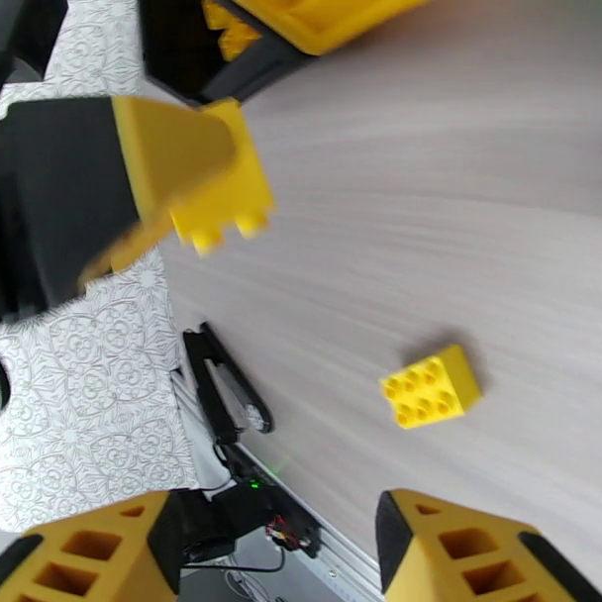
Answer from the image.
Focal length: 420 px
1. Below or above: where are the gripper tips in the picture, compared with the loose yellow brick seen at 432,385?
below
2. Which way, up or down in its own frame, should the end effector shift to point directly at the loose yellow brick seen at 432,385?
down
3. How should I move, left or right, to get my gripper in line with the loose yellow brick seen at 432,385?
right
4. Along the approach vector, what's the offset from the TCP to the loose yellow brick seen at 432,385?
9.8 centimetres
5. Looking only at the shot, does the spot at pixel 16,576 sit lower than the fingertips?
yes
